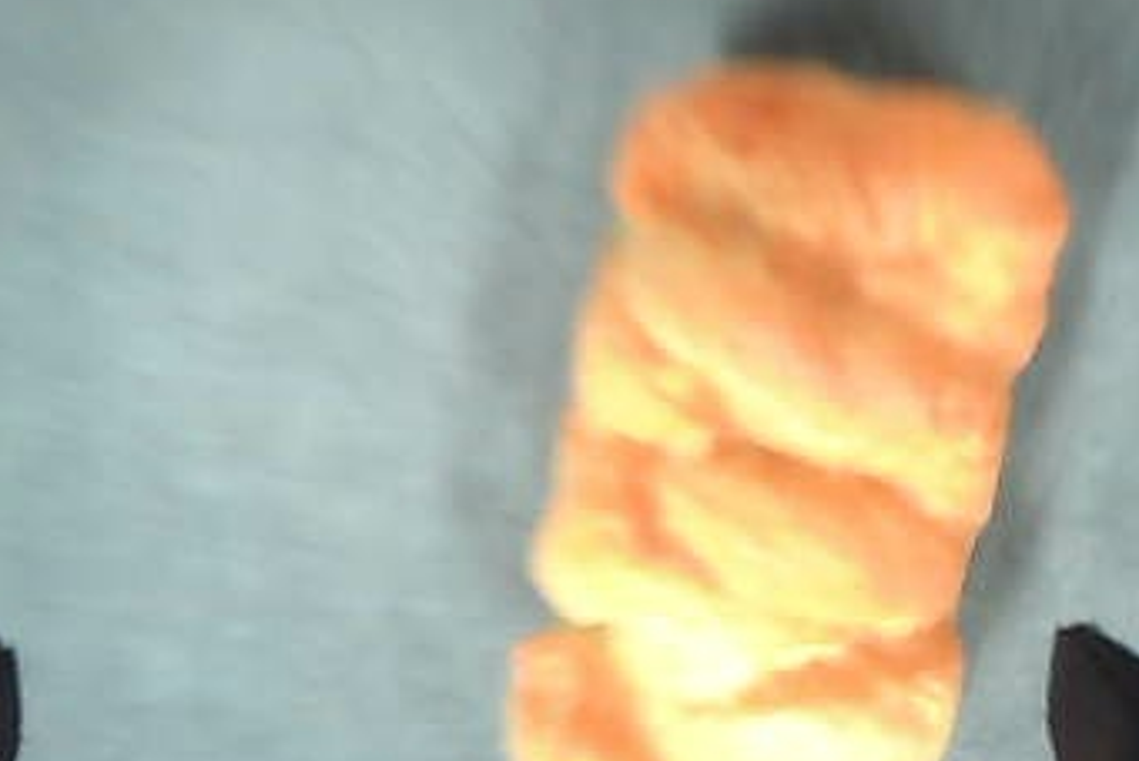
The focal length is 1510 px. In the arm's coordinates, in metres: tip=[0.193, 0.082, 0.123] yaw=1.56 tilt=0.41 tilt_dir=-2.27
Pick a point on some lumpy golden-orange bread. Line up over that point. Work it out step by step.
Lumpy golden-orange bread: pixel (815, 313)
Where the gripper would land: (710, 503)
Offset right in the picture ≈ 0.012 m
Offset up in the picture ≈ 0.024 m
Picture right, in the arm's axes = (cos(yaw), sin(yaw)) = (cos(1.56), sin(1.56)) = (0.011, 1.000)
Picture up, in the arm's axes = (-sin(yaw), cos(yaw)) = (-1.000, 0.011)
Move = offset right * picture right + offset up * picture up = 0.012 * (0.011, 1.000) + 0.024 * (-1.000, 0.011) = (-0.024, 0.012) m
Goal = tip + move = (0.193, 0.082) + (-0.024, 0.012) = (0.169, 0.094) m
Length of the move = sqrt((-0.024)^2 + 0.012^2) = 0.027 m
Lined up to begin with (within 0.02 m)? 0.027 >= 0.02, so no
